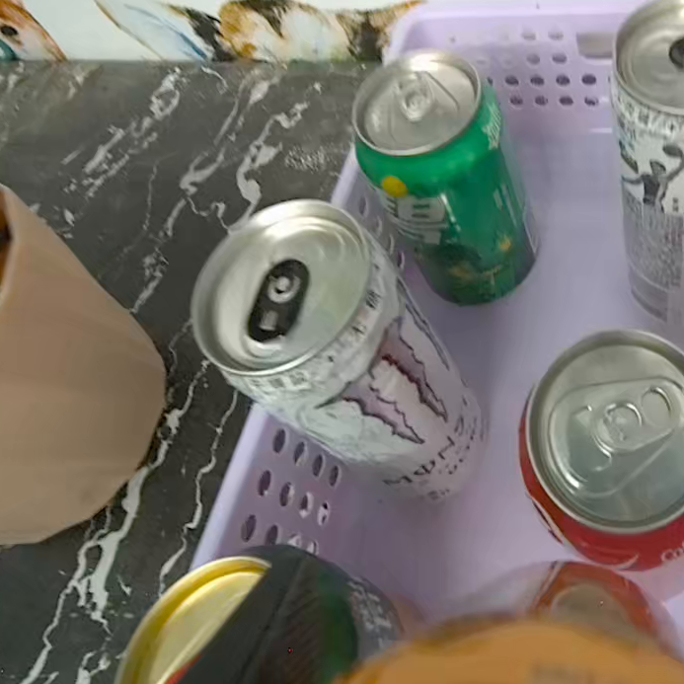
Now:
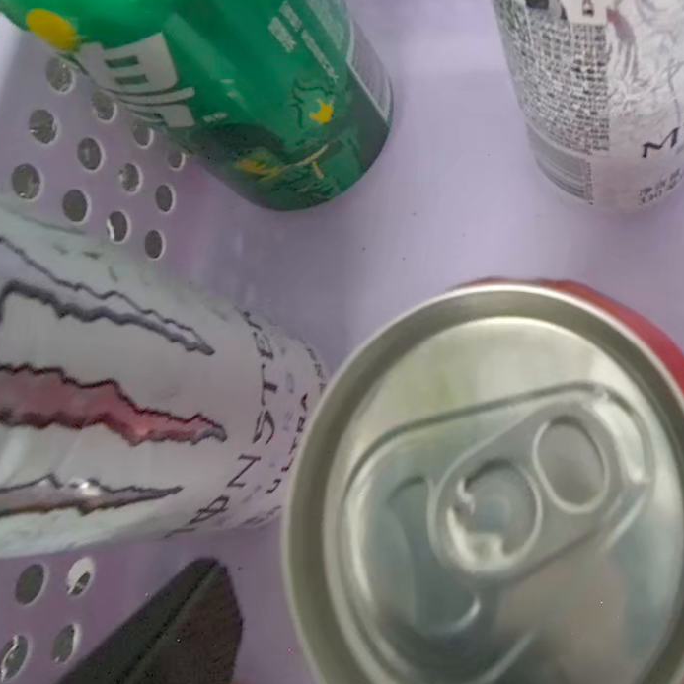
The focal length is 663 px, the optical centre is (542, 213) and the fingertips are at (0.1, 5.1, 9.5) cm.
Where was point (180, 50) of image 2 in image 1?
[449, 203]
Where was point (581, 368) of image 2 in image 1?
[663, 370]
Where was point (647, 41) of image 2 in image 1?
out of view
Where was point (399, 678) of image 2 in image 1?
[572, 486]
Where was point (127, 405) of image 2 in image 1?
[424, 379]
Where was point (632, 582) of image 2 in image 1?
[679, 460]
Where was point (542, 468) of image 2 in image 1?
[643, 409]
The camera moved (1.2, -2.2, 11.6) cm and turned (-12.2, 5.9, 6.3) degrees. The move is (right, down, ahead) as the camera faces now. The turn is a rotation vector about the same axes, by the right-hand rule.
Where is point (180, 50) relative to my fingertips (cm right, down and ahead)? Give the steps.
In image 1: (449, 203)
Lens distortion: small
Without the rotation = (449, 203) rotated by (12.2, -5.9, -6.3) degrees = (366, 72)
Parallax in x = 366 - 180 = 186 px
Pixels from centre = 366 - 542 = -176 px
Depth = (focal length * move right - pixels from centre * move ahead) / parallax = (663 * 1.2 - (-176) * 11.6) / 186 = (795.6 - (-2041.6)) / 186 = 2837.2 / 186 = 15.3 cm
Right of the camera ≈ -8.4 cm
Down from the camera ≈ -3.5 cm
Offset = (right, down, depth) - fingertips = (-8.4, -3.5, 15.3) - (0.1, 5.1, 9.5) = (-8.5, -8.6, 5.8) cm
Between the fingers? no
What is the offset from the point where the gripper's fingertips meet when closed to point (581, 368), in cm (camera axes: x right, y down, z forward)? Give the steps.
In image 1: (663, 370)
Lens distortion: small, but non-square pixels can throw off triangulation
Estimated depth ≈ 8.8 cm
Right of the camera ≈ 0.5 cm
Down from the camera ≈ 1.9 cm
Offset = (right, down, depth) - fingertips = (0.5, 1.9, 8.8) - (0.1, 5.1, 9.5) = (0.4, -3.2, -0.7) cm
Between the fingers? no
